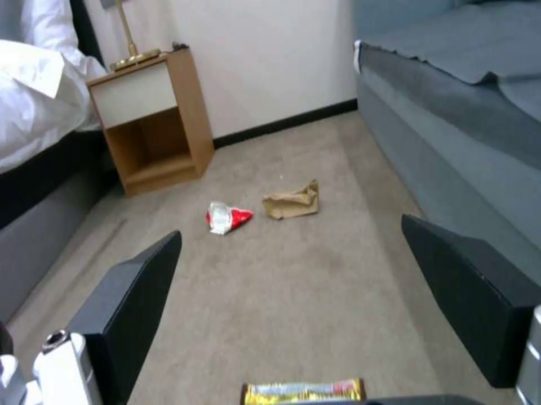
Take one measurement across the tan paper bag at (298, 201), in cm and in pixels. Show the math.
Physical span ≈ 17.2 cm
Edges: (266, 212), (318, 195)
Span in the image = sqrt((318 - 266)^2 + (212 - 195)^2) = 55 px
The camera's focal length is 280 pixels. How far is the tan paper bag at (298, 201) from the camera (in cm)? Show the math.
Depth = focal length * physical span / span in the image = 280 * 17.2 / 55 = 87.6 cm
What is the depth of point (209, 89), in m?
1.507
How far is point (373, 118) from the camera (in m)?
1.113
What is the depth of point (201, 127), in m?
1.438
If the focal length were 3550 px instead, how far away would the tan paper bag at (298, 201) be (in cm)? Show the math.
Depth = focal length * physical span / span in the image = 3550 * 17.2 / 55 = 1110.2 cm
